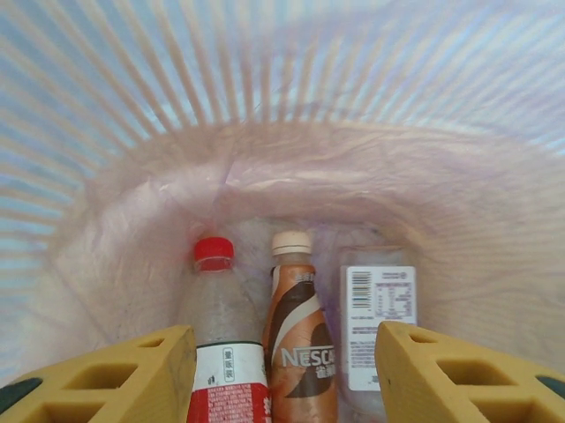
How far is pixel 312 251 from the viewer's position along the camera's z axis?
1.000 feet

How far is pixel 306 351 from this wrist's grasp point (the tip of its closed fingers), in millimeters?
163

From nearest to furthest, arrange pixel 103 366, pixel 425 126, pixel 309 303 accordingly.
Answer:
1. pixel 103 366
2. pixel 425 126
3. pixel 309 303

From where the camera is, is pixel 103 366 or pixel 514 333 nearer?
pixel 103 366

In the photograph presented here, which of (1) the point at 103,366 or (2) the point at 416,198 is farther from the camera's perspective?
(2) the point at 416,198

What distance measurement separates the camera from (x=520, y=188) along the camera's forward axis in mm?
157

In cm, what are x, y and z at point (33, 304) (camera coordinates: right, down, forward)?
(-7.8, 3.0, 10.9)

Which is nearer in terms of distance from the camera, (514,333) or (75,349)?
(75,349)

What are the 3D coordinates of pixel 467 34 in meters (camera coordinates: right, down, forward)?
(0.042, -0.039, 0.077)

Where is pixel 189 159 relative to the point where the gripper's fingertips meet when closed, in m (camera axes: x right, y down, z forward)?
(-0.037, -0.056, 0.044)

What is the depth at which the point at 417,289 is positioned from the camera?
28.2 centimetres

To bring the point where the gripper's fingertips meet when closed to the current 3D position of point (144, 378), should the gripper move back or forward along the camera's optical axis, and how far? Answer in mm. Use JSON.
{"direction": "back", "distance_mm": 30}

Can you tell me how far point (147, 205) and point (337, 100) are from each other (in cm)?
9.3

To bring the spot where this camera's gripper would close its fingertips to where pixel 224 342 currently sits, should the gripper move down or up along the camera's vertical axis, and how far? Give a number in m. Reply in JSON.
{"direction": "down", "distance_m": 0.050}

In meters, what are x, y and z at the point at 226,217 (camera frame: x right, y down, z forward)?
(-0.040, 0.004, 0.266)

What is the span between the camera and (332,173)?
0.589ft

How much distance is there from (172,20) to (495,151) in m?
0.127

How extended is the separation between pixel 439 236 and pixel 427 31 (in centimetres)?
19.9

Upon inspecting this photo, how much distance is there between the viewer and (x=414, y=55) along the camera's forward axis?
85 millimetres

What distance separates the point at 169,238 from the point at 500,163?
0.173 meters

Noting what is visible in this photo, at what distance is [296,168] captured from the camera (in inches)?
6.73

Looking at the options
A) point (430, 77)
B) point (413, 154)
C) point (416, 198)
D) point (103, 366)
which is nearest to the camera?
point (103, 366)

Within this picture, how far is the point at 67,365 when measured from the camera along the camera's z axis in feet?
0.228

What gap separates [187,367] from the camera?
0.088 meters

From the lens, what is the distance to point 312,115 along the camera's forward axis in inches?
4.57

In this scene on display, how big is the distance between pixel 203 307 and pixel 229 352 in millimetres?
42

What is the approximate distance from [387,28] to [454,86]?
0.035m
